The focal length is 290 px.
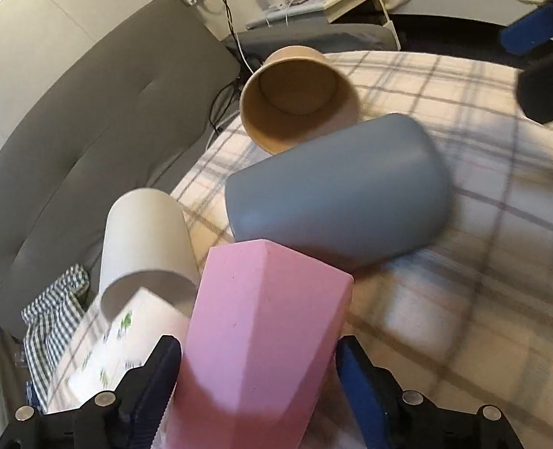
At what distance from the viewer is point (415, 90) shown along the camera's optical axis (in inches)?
9.20

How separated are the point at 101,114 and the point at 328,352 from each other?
2.731 feet

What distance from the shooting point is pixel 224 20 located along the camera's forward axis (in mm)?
892

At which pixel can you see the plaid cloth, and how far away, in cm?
(483, 311), 11.4 cm

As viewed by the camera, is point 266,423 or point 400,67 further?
point 400,67

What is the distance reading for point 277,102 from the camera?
269 mm

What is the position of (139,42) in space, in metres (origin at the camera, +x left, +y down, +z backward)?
(0.375, -0.545, -0.665)

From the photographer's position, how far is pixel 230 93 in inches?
33.99

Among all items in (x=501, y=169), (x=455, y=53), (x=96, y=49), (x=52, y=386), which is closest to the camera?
(x=501, y=169)

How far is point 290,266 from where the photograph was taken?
0.10 metres

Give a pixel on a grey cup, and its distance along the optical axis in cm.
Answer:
(340, 187), 12.1 cm

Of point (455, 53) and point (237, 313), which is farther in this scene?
point (455, 53)

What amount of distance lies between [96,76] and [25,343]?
0.75 meters

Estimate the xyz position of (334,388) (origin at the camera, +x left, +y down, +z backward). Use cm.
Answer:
(-3.0, 8.0, -12.8)

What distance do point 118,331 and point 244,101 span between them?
0.558 ft

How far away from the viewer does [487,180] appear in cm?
15.3

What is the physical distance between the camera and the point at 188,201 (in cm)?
28.4

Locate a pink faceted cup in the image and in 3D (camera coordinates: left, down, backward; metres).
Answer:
(259, 358), at (0.005, 0.044, -0.089)

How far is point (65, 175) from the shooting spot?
0.64 m

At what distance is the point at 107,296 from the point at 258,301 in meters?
0.11
